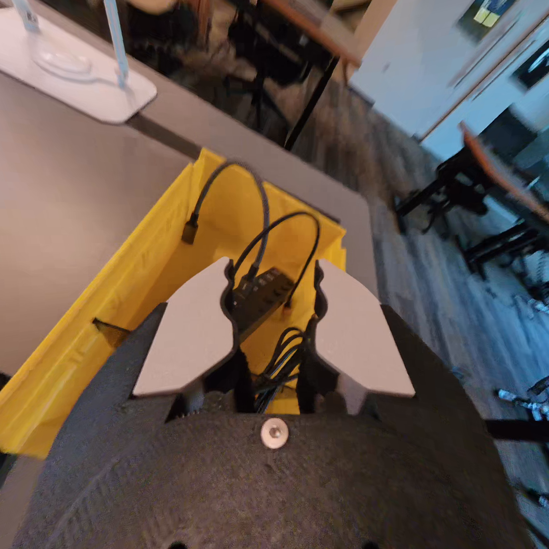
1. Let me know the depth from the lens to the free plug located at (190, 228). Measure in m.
0.295 m
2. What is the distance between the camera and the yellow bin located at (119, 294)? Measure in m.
0.194 m
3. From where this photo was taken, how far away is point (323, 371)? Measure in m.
0.070 m
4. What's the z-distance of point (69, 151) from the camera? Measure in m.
0.306 m
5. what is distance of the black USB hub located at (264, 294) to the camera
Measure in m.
0.243 m
